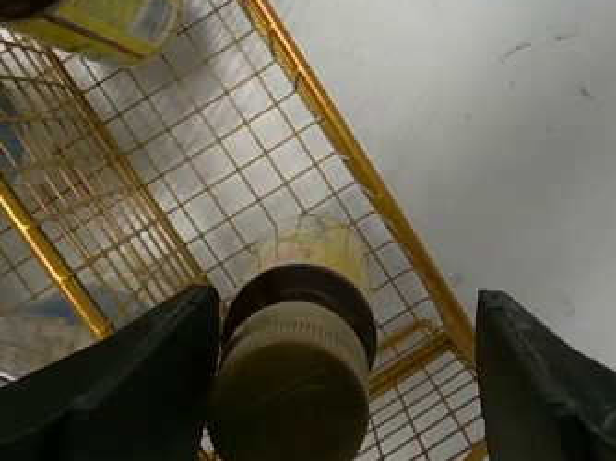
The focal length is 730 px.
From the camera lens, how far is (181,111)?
303 millimetres

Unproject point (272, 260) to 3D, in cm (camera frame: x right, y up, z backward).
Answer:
(-0.9, -0.8, -18.2)

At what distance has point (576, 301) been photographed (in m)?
0.32

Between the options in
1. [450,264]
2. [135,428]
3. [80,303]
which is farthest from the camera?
[450,264]

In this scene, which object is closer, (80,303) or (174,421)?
(174,421)

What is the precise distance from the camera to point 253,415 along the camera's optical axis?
0.421 ft

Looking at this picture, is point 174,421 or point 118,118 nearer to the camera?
point 174,421

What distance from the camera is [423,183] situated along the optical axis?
1.024 ft

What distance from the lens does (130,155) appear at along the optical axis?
304 mm

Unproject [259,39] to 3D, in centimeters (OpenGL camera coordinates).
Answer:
(-2.0, 7.9, -30.1)

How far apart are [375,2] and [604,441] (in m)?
0.26

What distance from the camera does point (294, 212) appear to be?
0.31 meters

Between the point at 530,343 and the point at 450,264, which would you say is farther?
the point at 450,264

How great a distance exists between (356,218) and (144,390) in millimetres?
213

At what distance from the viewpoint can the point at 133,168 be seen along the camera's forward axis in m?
0.30

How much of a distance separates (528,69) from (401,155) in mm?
68

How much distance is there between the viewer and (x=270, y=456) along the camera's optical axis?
0.13 m

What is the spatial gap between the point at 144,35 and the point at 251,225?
10.8cm

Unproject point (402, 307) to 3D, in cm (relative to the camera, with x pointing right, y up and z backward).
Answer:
(4.2, -3.4, -31.7)

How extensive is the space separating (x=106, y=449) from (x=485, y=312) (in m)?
0.07

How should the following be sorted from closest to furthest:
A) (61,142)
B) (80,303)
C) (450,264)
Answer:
(80,303) → (61,142) → (450,264)

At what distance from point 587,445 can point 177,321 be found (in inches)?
2.85

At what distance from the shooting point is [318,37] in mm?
303
